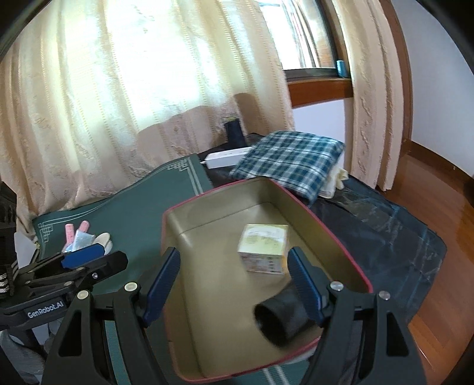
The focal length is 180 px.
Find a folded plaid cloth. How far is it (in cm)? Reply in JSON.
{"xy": [290, 163], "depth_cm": 29.5}
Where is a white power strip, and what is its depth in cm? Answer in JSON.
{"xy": [225, 157], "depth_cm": 48.0}
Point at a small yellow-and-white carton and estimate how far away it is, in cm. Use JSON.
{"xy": [264, 246], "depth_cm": 19.7}
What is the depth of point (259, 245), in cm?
20.0
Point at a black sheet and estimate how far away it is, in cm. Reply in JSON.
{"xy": [385, 225], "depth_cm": 20.6}
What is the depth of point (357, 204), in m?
0.257
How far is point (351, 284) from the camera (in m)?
0.141
